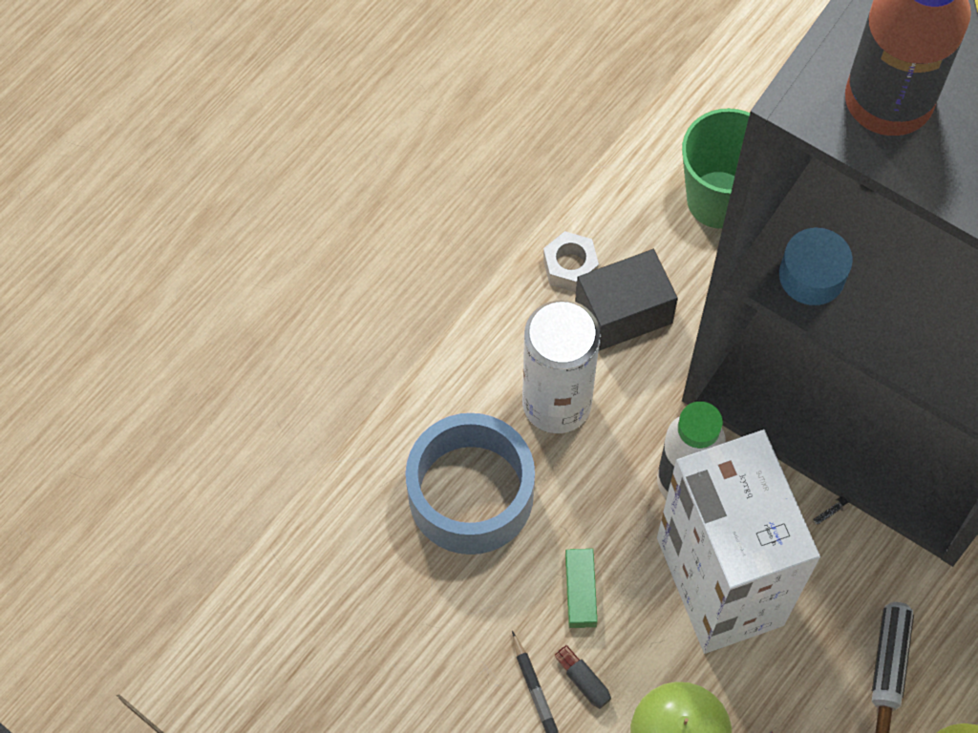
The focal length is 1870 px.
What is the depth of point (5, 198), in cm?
242.5
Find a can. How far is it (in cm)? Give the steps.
Pixel: (560, 366)
Opposite edges: (523, 364), (595, 369)
Size in the image = sqrt((595 - 523)^2 + (369 - 364)^2) = 72 px
Actual size: about 5.1 cm
Distance = focal length * actual size / size in the image = 1870 * 5.1 / 72 = 132.5 cm
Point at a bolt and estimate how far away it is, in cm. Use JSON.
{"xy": [832, 511], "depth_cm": 138.8}
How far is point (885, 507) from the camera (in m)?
1.39
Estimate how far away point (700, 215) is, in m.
1.48
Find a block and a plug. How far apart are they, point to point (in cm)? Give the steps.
Block: pixel (627, 298), depth: about 141.2 cm
Plug: pixel (584, 678), depth: about 133.3 cm
Difference in the image plane: about 27.6 cm
Depth difference = 141.2 - 133.3 = 7.9 cm
Total distance = sqrt(difference in the image plane^2 + depth difference^2) = sqrt(27.6^2 + 7.9^2) = 28.7 cm
